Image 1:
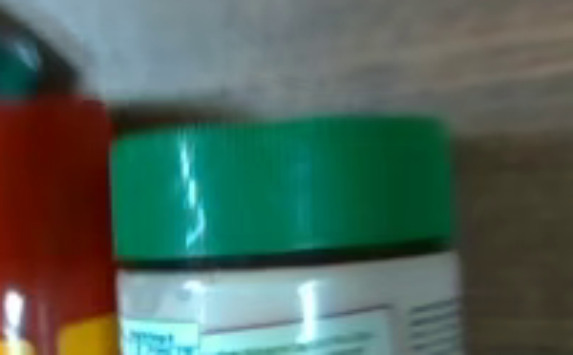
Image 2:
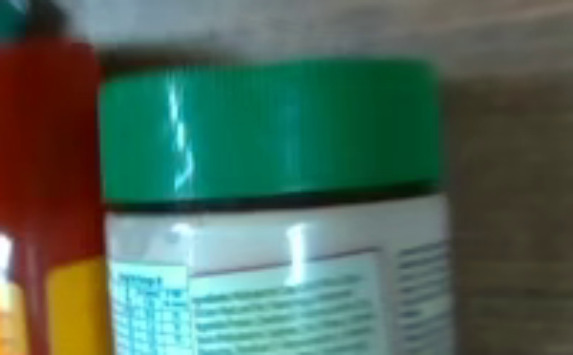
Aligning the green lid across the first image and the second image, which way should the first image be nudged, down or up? Up.
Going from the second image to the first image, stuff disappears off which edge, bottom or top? Bottom.
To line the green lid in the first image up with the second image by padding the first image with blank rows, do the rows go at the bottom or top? Bottom.
